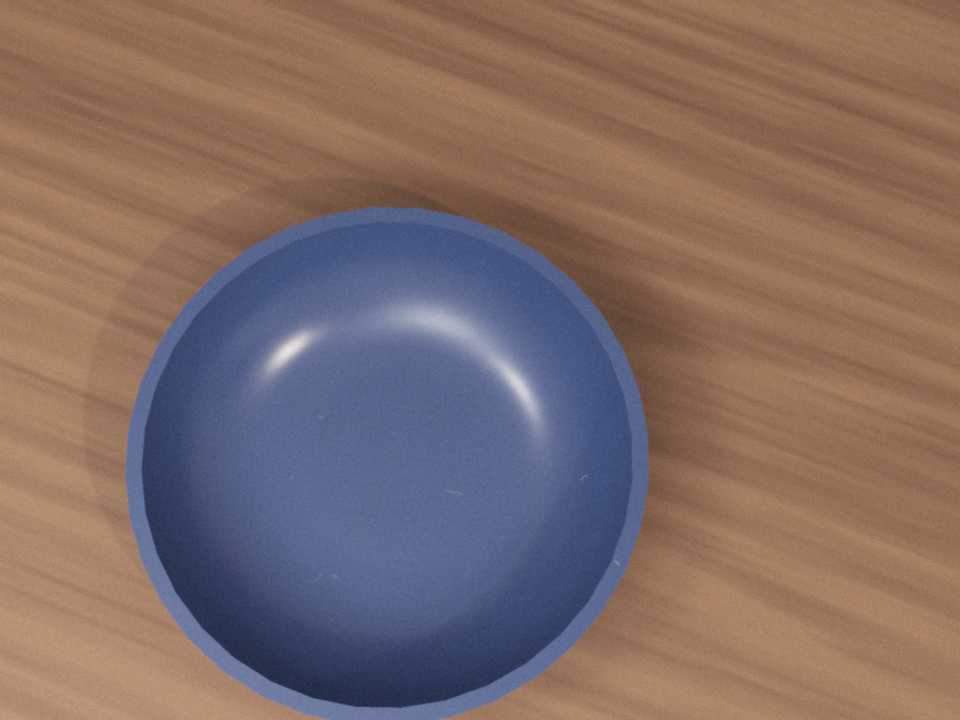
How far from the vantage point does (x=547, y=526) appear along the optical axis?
0.25 meters

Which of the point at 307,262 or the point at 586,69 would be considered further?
the point at 586,69

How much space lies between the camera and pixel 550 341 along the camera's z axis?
25.2cm

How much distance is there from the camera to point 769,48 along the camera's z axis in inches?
11.08

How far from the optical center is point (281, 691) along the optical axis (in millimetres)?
226

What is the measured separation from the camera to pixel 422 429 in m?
0.26

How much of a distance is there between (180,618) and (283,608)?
2.3cm

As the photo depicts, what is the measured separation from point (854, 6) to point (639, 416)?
114 mm

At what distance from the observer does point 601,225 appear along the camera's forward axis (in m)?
0.27

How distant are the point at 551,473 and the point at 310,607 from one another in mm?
54

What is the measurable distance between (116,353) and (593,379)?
99mm

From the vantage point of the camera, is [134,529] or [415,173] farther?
[415,173]

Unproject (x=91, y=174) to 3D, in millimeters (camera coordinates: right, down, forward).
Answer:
(-84, -40, 274)

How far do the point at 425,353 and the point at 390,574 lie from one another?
45 millimetres

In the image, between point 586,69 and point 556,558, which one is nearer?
point 556,558

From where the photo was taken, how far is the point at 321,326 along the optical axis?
259 mm

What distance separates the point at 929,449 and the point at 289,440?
0.13 meters

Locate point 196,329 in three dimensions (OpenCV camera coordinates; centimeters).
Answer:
(-5.4, -0.6, 24.4)

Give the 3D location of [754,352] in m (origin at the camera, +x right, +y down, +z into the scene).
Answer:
(0.057, -0.002, 0.265)

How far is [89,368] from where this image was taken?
0.26m

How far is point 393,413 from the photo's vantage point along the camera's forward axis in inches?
10.15
